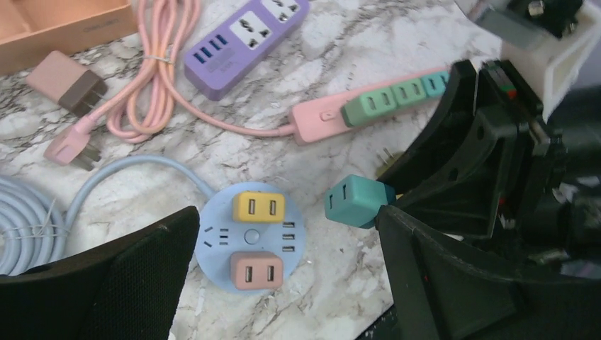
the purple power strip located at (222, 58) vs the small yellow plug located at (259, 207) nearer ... the small yellow plug
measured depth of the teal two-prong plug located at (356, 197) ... 0.225 m
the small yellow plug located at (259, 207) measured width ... 0.025 m
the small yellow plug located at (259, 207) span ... 0.044 m
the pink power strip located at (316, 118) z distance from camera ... 0.337 m
